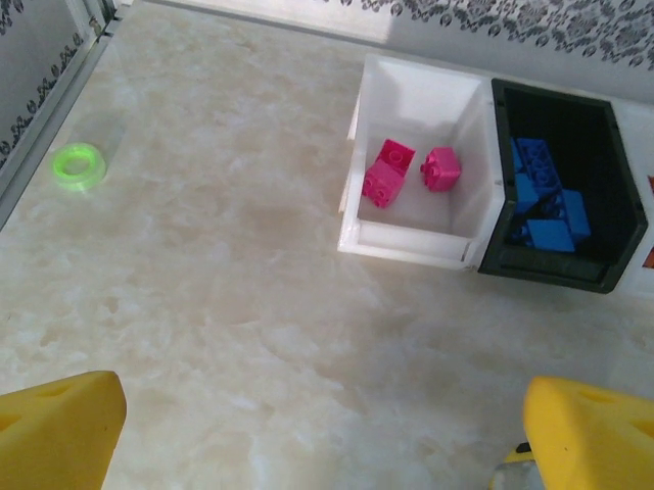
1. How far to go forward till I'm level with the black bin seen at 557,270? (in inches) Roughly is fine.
9 in
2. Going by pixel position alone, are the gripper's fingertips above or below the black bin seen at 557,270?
below
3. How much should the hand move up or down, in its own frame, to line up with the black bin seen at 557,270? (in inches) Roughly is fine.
4 in down
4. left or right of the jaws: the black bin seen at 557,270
right
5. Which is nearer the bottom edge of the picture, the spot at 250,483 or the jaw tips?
the spot at 250,483
